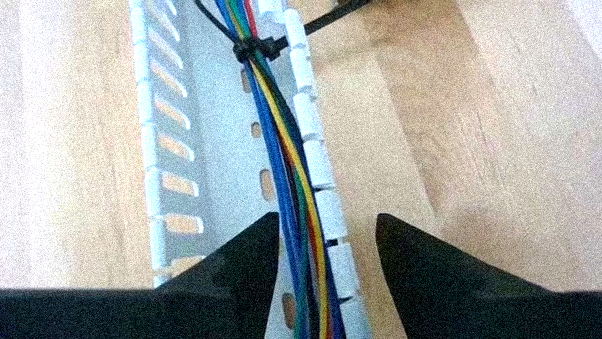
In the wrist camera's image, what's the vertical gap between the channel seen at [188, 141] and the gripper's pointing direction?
Up: 2.5 centimeters.
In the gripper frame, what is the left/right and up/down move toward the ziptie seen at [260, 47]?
Left: 2.7 centimeters, then up: 6.1 centimeters.
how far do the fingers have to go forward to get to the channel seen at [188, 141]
2.3 centimeters.
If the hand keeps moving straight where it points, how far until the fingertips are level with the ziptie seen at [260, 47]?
3.3 centimeters.
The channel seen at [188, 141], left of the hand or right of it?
Left.
